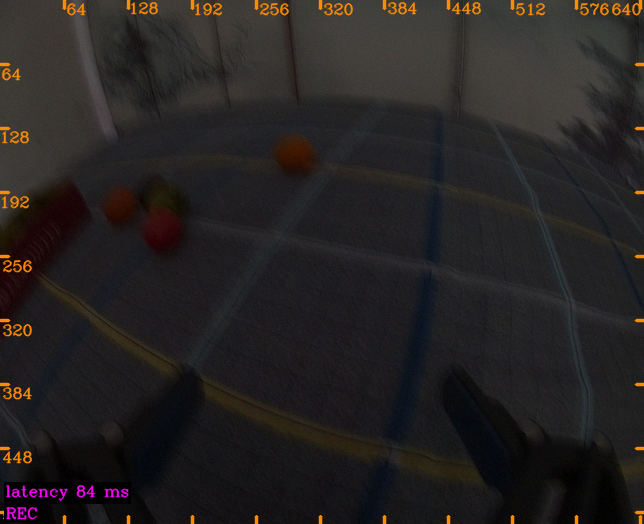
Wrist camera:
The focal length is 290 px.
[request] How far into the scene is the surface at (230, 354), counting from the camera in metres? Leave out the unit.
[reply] 0.134
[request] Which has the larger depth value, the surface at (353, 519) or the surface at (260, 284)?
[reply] surface at (260, 284)
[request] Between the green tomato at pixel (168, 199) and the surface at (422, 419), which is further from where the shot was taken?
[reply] green tomato at pixel (168, 199)
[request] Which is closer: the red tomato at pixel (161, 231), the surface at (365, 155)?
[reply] red tomato at pixel (161, 231)
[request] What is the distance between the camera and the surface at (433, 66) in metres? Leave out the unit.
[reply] 0.631
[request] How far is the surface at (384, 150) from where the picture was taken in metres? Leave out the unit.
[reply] 0.302
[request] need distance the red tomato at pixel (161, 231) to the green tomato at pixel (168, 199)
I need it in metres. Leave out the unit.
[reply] 0.036
